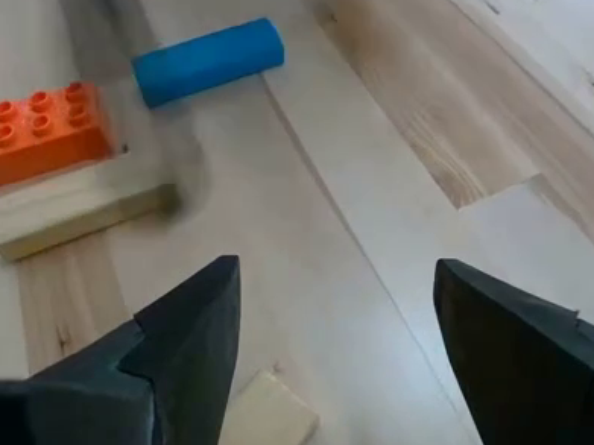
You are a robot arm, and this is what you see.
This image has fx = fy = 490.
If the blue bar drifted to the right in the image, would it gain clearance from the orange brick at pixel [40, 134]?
yes
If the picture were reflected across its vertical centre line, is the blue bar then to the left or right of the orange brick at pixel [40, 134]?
left
